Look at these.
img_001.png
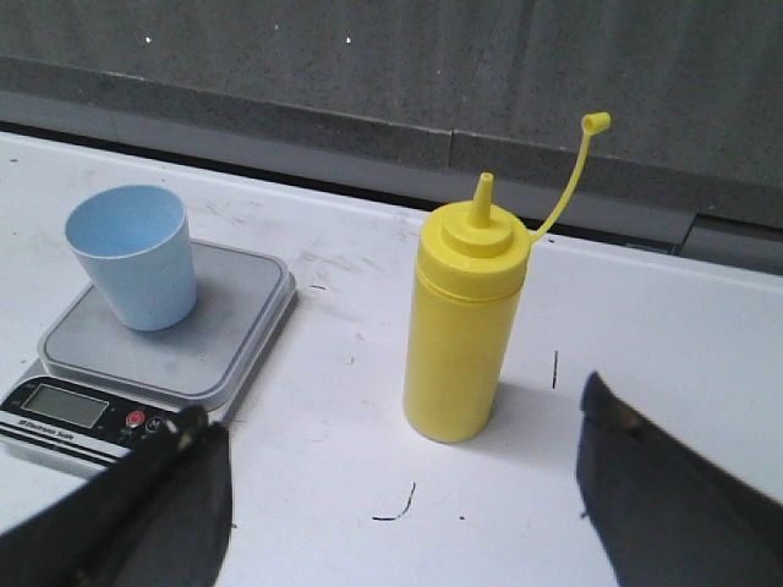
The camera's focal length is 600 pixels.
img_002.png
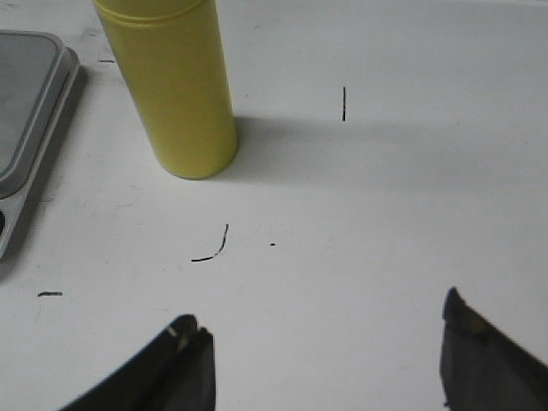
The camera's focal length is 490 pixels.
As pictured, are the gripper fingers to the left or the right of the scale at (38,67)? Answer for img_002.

right

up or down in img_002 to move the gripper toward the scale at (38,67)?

up

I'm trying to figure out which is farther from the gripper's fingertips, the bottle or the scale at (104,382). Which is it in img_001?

the scale

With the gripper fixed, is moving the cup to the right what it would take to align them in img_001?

yes

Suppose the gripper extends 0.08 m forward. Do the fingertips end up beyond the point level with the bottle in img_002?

no

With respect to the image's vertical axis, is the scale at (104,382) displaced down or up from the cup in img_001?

down

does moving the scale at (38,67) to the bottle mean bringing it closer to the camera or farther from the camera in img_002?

closer

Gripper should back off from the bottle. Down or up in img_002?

down

